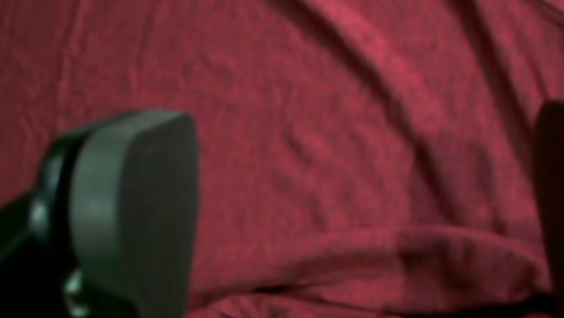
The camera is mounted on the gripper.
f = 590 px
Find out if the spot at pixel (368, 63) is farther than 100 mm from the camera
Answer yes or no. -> yes
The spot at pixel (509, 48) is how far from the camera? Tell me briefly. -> 238 mm.
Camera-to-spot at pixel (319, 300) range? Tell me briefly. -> Close to 245 mm.
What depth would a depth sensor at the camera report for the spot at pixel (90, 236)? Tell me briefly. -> Roughly 76 mm from the viewpoint.
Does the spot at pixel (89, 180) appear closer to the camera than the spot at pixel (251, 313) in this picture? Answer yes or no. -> yes
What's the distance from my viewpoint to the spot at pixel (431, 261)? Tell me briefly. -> Close to 228 mm.
